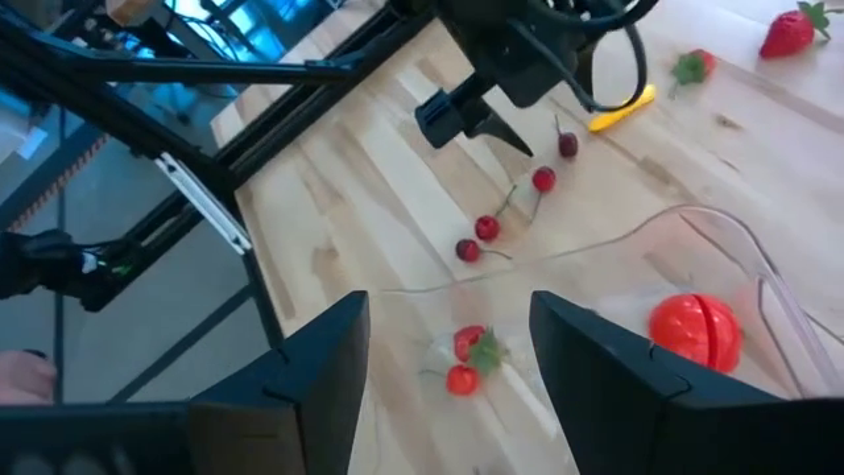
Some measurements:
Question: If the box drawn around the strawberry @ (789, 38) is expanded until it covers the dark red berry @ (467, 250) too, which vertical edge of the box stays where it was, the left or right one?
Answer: right

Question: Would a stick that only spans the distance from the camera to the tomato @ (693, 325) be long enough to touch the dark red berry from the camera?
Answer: no

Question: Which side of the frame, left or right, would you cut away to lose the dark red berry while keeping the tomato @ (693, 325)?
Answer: left

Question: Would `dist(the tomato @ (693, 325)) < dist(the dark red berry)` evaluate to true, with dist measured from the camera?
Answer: yes

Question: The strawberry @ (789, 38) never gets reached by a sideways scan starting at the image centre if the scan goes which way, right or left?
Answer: left

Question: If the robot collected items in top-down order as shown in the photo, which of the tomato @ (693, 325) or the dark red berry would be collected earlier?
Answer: the dark red berry

